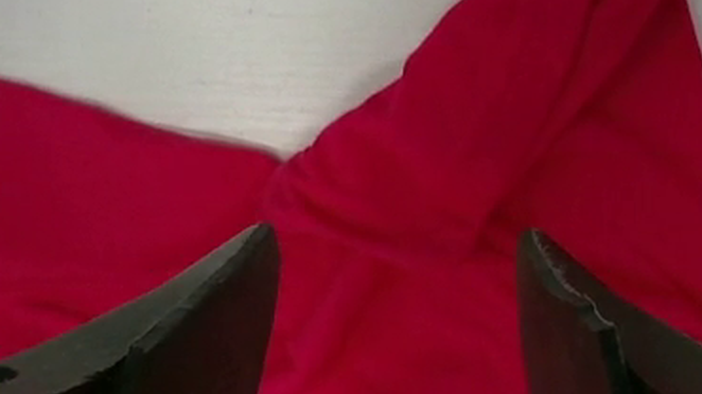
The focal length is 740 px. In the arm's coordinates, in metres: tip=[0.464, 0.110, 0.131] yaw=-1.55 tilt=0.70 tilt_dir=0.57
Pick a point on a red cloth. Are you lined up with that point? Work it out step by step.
Red cloth: pixel (6, 209)
Where the gripper would land, going straight down: (529, 131)
Gap right in the image ≈ -0.268 m
Gap up in the image ≈ -0.074 m
Image right, in the arm's axes = (cos(yaw), sin(yaw)) = (cos(-1.55), sin(-1.55)) = (0.021, -1.000)
Image up, in the arm's axes = (-sin(yaw), cos(yaw)) = (1.000, 0.021)
Move = gap right · image right + gap up · image up = -0.268 · (0.021, -1.000) + (-0.074) · (1.000, 0.021) = (-0.080, 0.266) m
New position = tip + move = (0.464, 0.110) + (-0.080, 0.266) = (0.384, 0.376) m
Length of the move = √((-0.080)² + 0.266²) = 0.278 m
Lined up (within 0.02 m)? 0.278 ≥ 0.02, so no
